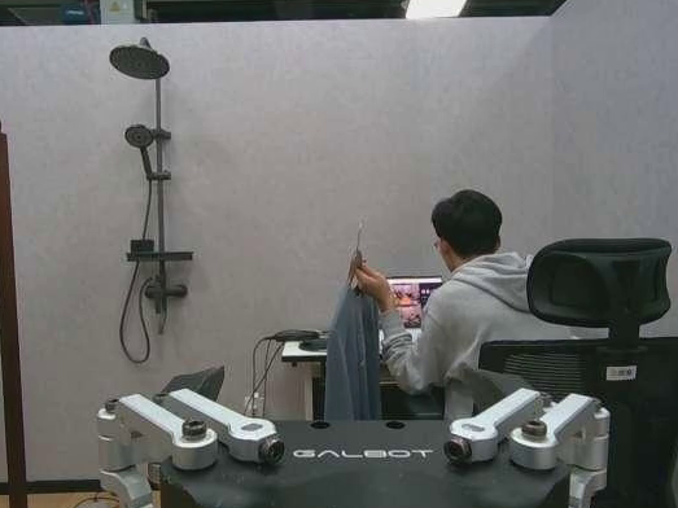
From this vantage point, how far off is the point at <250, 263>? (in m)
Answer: Roughly 2.3 meters
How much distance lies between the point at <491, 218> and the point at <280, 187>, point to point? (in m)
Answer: Roughly 1.2 meters
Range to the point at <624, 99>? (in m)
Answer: Roughly 1.8 meters
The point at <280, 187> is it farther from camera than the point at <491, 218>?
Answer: Yes
